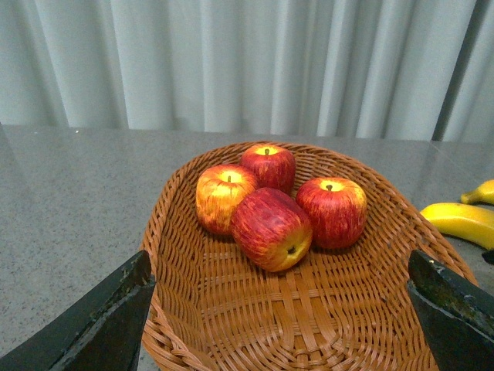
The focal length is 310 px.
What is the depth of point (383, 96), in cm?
61.6
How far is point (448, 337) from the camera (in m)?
0.08
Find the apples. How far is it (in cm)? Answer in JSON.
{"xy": [270, 228], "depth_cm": 25.4}
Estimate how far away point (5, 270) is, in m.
0.30
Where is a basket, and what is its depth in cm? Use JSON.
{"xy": [308, 324], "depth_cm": 23.9}
